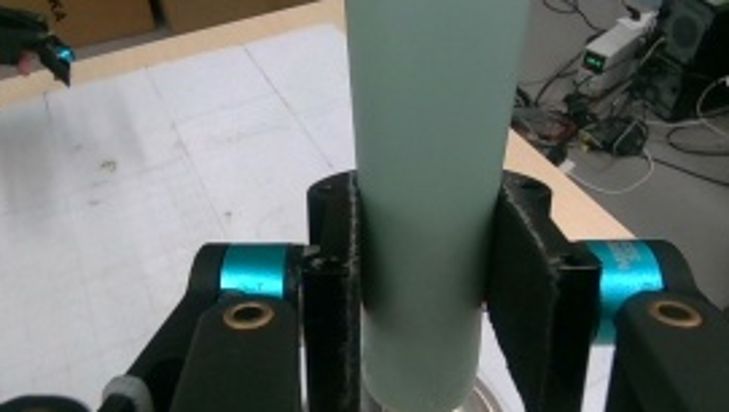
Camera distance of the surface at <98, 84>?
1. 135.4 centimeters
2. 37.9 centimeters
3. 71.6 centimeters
3
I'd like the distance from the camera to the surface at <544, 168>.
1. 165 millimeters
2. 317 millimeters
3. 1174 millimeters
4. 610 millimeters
4
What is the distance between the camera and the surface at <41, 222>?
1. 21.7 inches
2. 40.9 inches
1
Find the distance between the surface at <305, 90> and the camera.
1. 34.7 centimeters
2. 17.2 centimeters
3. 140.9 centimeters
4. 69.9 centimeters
4
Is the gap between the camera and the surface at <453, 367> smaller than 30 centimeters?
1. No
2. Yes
2
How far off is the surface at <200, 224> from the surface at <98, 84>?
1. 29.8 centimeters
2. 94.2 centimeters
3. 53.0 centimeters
1
